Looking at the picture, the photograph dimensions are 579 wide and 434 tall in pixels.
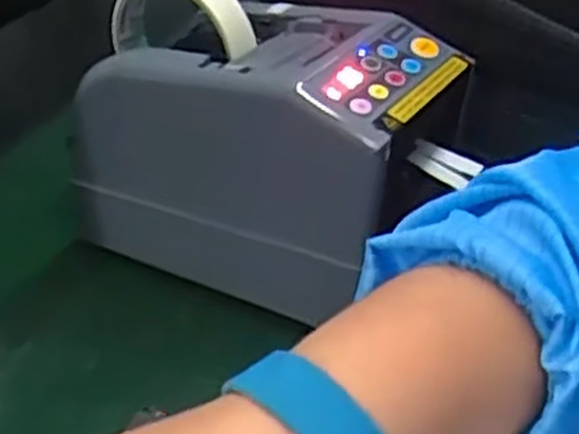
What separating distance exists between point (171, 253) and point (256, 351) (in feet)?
0.254

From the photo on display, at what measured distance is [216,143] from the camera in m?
0.416

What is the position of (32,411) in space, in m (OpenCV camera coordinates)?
(-0.120, 0.091, 0.409)

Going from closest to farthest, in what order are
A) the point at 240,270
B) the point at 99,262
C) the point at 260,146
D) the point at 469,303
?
the point at 469,303 < the point at 260,146 < the point at 240,270 < the point at 99,262

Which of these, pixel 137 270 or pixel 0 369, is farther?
pixel 137 270

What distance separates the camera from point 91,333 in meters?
0.450

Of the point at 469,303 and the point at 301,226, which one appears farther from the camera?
the point at 301,226

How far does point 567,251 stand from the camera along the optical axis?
26.6 centimetres

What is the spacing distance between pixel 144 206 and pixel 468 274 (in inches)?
9.40

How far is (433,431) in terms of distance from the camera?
243 mm

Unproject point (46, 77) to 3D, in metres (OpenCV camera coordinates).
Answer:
(-0.271, -0.156, 0.980)

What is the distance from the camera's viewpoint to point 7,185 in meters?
0.642

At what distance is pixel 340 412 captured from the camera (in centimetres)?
23.2

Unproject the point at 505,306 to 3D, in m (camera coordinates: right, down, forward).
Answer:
(0.067, 0.028, 0.265)

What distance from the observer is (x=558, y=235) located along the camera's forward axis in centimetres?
26.8

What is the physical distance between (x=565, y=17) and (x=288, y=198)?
0.199 metres

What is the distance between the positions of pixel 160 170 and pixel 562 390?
257 mm

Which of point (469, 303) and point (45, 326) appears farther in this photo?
point (45, 326)

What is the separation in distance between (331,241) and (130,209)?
12.9 cm

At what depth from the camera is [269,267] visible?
0.435m

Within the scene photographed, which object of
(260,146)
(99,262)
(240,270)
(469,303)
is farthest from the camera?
(99,262)

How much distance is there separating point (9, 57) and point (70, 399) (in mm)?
635

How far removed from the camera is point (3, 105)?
95.3cm
